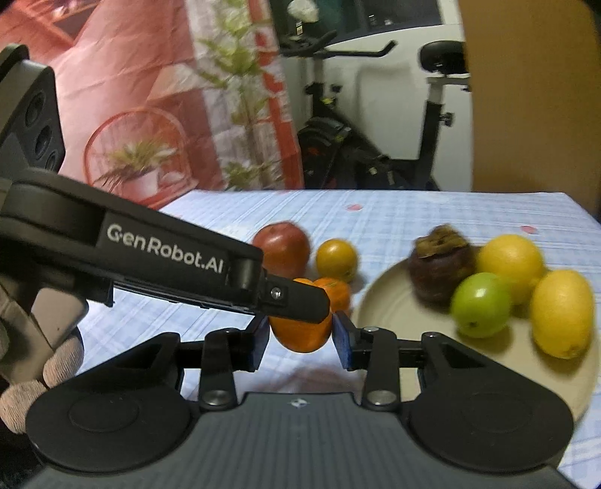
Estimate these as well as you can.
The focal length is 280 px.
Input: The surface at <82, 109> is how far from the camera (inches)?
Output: Its depth is about 25.4 in.
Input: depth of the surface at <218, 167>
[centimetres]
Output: Depth: 106.1 cm.
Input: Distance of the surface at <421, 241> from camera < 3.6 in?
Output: no
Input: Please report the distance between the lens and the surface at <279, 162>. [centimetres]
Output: It's roughly 122.2 cm from the lens.
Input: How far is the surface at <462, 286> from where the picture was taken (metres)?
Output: About 0.161 m.
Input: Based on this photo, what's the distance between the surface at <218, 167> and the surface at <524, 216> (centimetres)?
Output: About 103.0 cm, straight-line.
